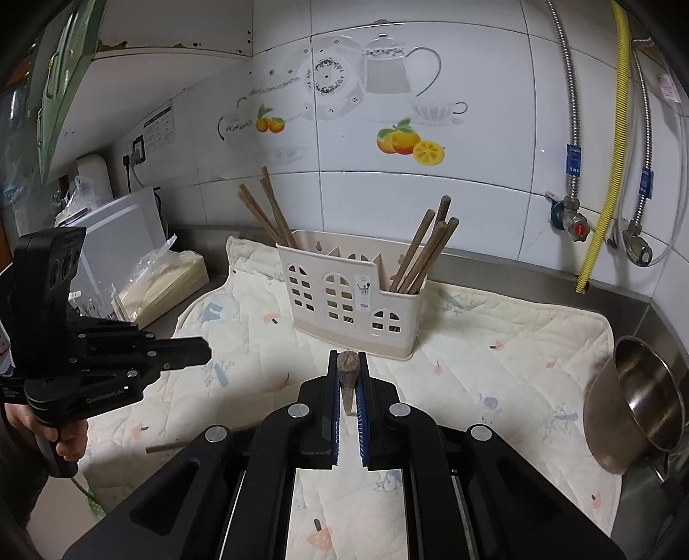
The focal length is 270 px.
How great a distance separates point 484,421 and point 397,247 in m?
0.241

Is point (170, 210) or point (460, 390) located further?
point (170, 210)

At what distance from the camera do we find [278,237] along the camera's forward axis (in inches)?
13.19

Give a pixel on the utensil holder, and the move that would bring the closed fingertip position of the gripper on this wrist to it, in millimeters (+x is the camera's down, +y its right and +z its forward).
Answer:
(351, 299), offset (-29, 8, 196)

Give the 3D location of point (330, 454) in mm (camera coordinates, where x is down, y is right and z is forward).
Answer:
(44, -4, 63)

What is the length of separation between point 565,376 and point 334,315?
36.1 centimetres

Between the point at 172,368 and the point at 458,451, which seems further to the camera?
the point at 172,368

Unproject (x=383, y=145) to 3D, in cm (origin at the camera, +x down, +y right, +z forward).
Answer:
(-21.6, 5.8, 34.3)

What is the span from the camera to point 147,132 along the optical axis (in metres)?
0.500

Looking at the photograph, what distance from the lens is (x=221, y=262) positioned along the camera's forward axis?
1.897 feet

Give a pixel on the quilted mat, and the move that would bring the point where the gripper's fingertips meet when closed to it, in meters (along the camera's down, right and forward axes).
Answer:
(495, 353), offset (0.052, 0.221, 0.210)

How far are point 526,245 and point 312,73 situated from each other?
1.392ft

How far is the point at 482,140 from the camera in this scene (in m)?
0.280

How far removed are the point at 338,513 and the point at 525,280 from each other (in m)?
0.384

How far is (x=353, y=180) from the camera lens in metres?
0.393

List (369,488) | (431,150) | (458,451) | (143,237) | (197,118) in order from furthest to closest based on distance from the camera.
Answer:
(143,237), (197,118), (431,150), (369,488), (458,451)

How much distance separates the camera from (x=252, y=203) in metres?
0.300

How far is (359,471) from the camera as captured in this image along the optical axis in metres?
0.221

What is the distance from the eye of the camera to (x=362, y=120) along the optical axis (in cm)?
33.2
